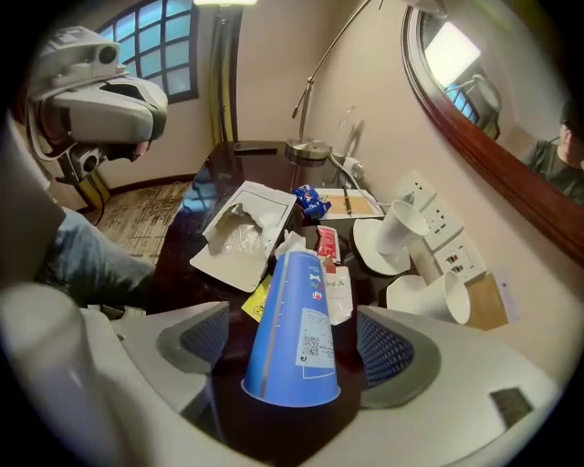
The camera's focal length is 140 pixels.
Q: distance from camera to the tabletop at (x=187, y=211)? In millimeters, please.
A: 271 mm
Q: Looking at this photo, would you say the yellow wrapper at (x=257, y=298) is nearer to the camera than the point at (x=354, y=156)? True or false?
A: True
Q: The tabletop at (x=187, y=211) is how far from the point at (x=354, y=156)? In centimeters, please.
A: 61.2 cm
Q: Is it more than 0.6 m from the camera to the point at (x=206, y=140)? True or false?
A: True
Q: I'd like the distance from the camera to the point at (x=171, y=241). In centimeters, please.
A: 22.4 cm
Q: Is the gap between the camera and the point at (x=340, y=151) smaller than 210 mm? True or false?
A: False
